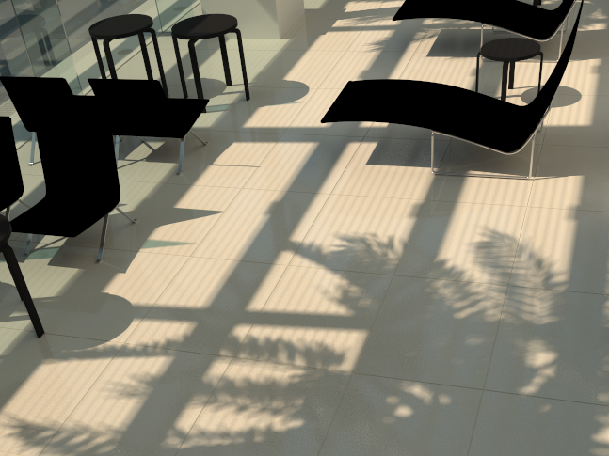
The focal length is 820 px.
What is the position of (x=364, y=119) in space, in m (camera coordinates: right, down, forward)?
(0.51, -0.89, 7.30)

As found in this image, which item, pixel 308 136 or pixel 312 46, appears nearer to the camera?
pixel 308 136

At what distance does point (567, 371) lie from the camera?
4944mm

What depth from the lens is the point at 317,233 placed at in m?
6.67

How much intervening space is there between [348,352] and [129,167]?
365 cm

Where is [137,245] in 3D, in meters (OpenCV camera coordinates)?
(-1.36, 0.15, 6.79)

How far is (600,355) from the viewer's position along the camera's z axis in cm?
504

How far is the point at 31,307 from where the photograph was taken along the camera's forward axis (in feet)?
18.7

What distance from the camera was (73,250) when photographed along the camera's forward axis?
22.4 feet

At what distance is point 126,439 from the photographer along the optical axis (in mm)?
4793

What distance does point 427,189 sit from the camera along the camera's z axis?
713 centimetres

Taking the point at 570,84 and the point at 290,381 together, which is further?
the point at 570,84

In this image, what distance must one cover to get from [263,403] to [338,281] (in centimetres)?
138

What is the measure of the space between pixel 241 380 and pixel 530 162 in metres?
3.28

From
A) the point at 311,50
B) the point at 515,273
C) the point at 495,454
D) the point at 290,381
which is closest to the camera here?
the point at 495,454

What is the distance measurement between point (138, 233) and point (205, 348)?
5.87 ft

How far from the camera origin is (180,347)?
18.2ft

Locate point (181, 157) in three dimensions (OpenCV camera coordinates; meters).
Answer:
(-1.14, -0.63, 7.89)

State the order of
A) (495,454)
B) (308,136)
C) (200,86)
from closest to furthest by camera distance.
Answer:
(495,454) < (308,136) < (200,86)

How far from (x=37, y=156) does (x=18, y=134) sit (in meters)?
0.39

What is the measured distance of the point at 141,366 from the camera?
17.7ft

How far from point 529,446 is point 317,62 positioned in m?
6.46
